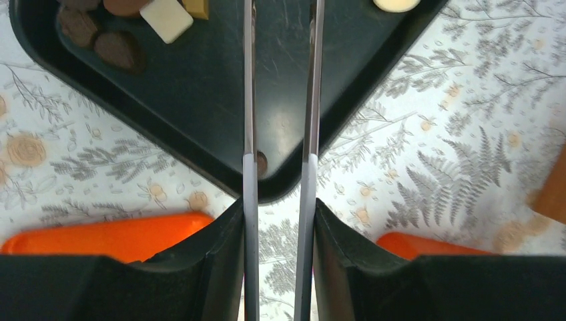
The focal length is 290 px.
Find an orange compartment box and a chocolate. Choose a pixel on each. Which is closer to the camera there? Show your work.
Orange compartment box: pixel (128, 240), depth ≈ 26.3 cm
Chocolate: pixel (119, 50), depth ≈ 21.0 cm
Depths: 21.0 < 26.3
Closer to the camera: chocolate
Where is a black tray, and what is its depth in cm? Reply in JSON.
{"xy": [179, 103], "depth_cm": 24.2}
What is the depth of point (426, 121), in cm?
28.6
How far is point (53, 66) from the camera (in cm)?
20.0
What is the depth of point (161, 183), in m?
0.257
